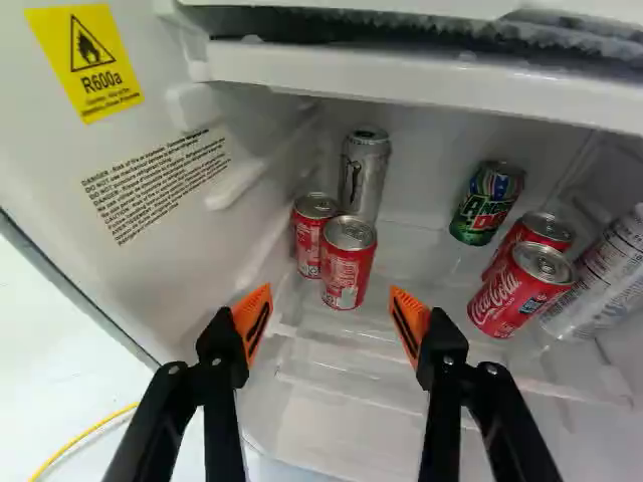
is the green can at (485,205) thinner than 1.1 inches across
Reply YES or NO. NO
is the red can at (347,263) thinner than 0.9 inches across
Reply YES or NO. NO
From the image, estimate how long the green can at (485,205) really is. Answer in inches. 5 inches.
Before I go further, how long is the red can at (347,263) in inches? About 4 inches, I think.
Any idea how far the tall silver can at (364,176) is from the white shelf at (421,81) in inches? Just about 8 inches.
